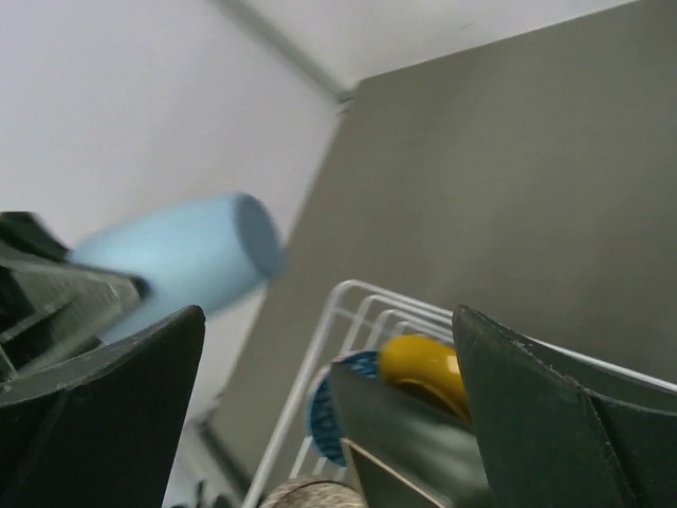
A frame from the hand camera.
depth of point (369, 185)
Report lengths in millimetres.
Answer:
Approximately 653 millimetres.
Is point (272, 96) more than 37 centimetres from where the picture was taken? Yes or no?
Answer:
Yes.
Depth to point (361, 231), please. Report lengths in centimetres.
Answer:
Approximately 62.6 centimetres.
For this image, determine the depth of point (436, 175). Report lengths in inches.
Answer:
Approximately 21.8 inches.
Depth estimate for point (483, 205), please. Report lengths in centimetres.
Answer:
Approximately 47.7 centimetres.
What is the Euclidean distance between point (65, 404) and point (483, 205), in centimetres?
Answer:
Approximately 46.8 centimetres.
